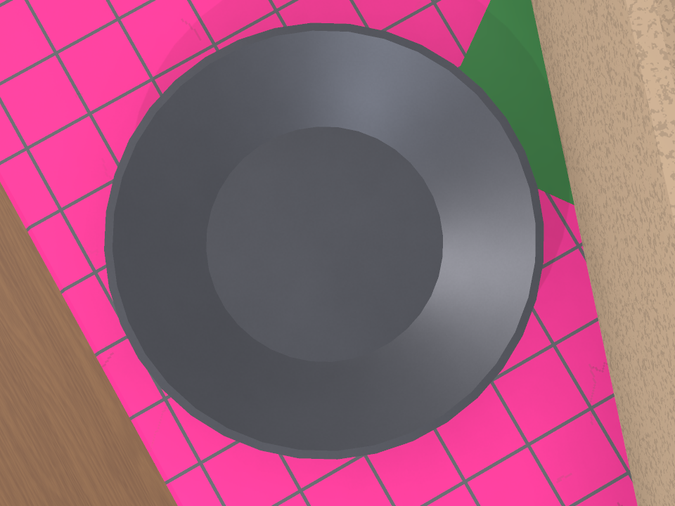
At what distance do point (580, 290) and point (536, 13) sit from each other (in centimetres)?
10.8

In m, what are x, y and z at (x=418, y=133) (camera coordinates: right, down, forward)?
(0.030, -0.045, 0.458)

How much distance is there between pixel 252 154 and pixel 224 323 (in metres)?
0.065

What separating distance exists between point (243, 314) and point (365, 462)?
0.235 ft

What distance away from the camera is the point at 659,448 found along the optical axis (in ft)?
1.330

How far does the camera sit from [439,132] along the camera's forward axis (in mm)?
455

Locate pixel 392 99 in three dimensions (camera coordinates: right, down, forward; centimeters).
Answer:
(2.1, -5.8, 45.6)

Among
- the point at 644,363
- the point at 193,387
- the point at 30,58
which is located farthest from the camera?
the point at 30,58

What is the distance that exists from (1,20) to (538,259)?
0.226m

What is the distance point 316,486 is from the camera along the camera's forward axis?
0.453 m

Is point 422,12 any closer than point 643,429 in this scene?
No

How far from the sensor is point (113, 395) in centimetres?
118.9

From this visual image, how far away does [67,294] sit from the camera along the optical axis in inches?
18.11

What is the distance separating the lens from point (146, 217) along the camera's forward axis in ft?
1.465

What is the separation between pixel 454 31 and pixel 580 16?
0.077 metres

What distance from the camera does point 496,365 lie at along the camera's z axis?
17.09 inches

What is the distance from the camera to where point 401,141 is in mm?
461

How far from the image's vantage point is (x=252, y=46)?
447mm

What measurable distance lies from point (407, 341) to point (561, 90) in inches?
4.30

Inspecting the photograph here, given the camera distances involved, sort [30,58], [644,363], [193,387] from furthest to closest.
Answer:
[30,58], [193,387], [644,363]

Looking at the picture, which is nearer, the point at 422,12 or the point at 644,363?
the point at 644,363

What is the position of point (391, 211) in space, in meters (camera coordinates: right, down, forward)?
(0.021, -0.016, 0.460)
